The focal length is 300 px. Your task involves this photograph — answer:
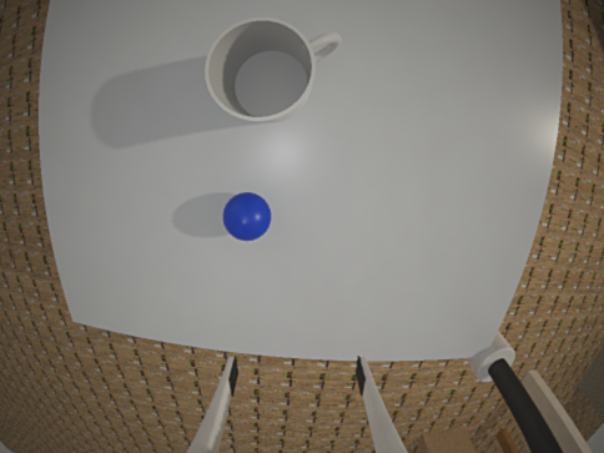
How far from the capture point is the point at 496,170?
0.354m

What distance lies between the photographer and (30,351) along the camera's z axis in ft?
4.253

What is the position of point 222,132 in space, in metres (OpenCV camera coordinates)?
(-0.093, -0.112, 0.340)

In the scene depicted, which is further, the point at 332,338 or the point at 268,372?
the point at 268,372

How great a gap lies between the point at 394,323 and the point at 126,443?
238.2cm

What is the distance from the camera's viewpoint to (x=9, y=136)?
0.878 m

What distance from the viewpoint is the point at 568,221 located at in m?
1.038

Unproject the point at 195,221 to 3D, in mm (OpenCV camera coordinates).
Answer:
(-138, -7, 375)

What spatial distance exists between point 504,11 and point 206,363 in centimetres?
153.6

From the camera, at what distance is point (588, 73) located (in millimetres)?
807

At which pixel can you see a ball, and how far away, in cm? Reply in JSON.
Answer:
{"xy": [246, 216], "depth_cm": 31.6}

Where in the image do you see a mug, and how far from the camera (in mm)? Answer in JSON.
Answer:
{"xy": [265, 69], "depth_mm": 313}

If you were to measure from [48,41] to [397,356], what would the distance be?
2.473 feet

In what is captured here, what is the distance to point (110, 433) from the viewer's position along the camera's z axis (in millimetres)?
1549

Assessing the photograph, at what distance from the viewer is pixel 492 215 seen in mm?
375

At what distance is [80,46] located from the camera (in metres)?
0.288

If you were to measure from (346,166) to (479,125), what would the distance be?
192 mm

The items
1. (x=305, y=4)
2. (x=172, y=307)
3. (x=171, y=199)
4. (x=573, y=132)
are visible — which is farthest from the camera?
(x=573, y=132)
